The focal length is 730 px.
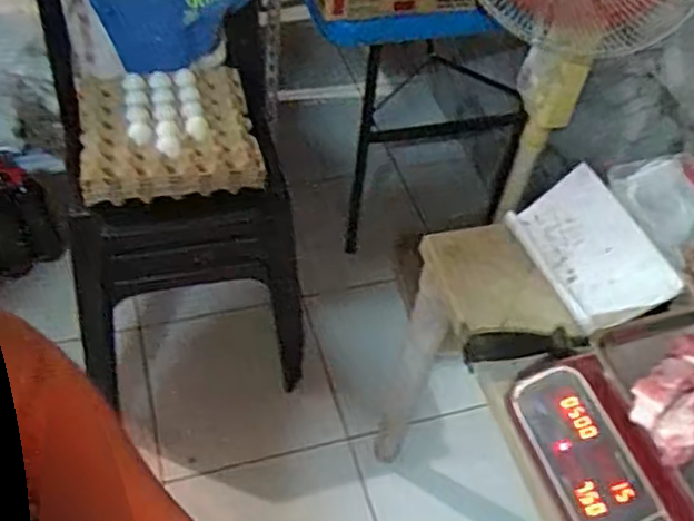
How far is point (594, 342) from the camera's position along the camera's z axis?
2.678ft

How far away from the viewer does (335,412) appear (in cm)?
154.7

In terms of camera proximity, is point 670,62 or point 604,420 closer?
point 604,420

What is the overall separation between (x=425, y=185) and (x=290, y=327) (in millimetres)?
652

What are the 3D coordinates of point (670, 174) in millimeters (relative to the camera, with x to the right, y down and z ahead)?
(447, -119, 1005)

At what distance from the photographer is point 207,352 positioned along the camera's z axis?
162.7 centimetres

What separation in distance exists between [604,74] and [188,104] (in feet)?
2.683

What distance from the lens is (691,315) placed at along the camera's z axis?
84.0cm

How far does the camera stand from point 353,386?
5.213ft

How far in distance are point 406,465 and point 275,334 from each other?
410 millimetres

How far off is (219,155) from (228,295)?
54.2 centimetres

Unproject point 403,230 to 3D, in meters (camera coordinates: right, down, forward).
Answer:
(0.157, -0.083, 2.034)

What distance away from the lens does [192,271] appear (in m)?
1.310

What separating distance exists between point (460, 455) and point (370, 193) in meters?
0.842

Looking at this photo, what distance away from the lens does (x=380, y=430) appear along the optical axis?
5.026ft

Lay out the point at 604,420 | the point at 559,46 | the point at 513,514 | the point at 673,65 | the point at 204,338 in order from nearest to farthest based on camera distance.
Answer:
1. the point at 604,420
2. the point at 559,46
3. the point at 673,65
4. the point at 513,514
5. the point at 204,338

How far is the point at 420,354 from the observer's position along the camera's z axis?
62.83 inches

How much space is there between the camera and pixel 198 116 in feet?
4.112

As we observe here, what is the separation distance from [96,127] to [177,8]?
0.288 meters

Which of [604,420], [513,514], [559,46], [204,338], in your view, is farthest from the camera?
[204,338]

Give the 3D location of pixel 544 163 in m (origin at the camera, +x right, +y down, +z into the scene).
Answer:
(0.454, -0.224, 1.670)

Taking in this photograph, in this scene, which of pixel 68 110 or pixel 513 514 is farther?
pixel 513 514

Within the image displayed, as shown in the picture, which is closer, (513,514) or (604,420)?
(604,420)
